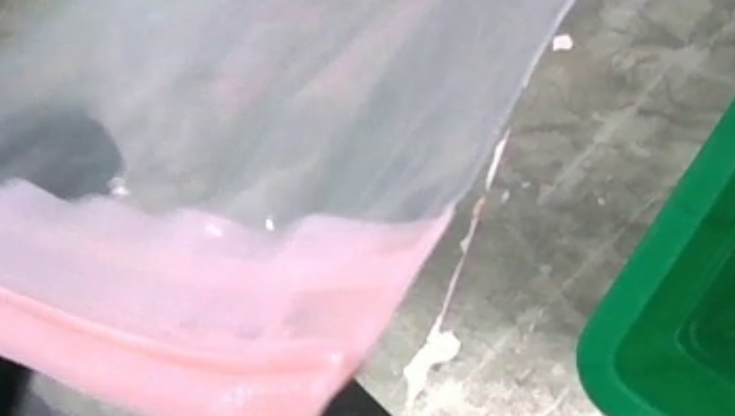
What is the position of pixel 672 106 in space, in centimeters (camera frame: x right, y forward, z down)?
(10.6, 32.5, -3.5)

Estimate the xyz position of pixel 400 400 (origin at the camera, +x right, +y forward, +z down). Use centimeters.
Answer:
(1.3, 37.7, 7.9)

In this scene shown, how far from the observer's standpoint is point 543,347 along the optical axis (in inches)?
13.64

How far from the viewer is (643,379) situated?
0.917 ft

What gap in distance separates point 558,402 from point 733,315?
0.233ft

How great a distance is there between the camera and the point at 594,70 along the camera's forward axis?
1.112ft

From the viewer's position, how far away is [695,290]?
0.300 m

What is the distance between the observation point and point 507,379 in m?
0.353

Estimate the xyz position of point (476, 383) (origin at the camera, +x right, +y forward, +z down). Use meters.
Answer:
(0.042, 0.360, 0.068)

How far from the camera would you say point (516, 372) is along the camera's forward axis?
35.2 centimetres

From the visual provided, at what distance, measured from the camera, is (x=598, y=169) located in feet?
1.108

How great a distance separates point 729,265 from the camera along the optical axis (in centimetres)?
31.0

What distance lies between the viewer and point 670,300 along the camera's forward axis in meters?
0.285

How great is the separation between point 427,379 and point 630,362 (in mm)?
110
